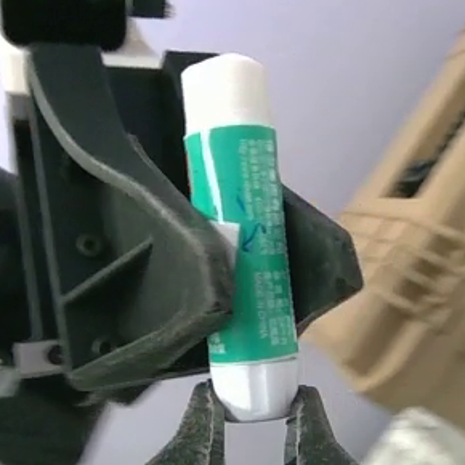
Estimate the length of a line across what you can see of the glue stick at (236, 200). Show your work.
True size ≈ 7.4 cm
Opposite edges: (221, 57), (261, 420)
Apparent size = sqrt((261 - 221)^2 + (420 - 57)^2) = 365 px
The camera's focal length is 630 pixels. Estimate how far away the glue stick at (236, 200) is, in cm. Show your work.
Depth = focal length * true size / apparent size = 630 * 7.4 / 365 = 12.8 cm
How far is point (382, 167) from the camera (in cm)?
58.4
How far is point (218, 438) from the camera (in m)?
0.11
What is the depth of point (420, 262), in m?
0.42
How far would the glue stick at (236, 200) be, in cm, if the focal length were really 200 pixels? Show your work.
Depth = focal length * true size / apparent size = 200 * 7.4 / 365 = 4.1 cm
